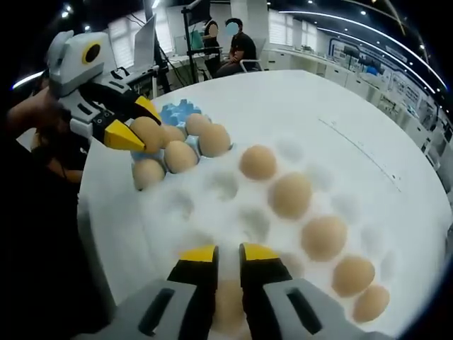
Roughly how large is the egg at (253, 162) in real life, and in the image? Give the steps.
Physical size: about 4.0 cm
Endpoints: (240, 162), (276, 162)
Apparent size = 276 - 240 = 36 px
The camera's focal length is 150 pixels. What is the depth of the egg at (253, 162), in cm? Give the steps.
Distance from the camera = focal length * physical size / apparent size = 150 * 4.0 / 36 = 16.7 cm
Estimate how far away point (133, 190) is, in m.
0.194
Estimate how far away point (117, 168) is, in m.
0.230
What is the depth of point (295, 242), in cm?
11.2
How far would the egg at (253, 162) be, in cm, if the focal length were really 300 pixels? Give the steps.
Distance from the camera = focal length * physical size / apparent size = 300 * 4.0 / 36 = 33.3 cm
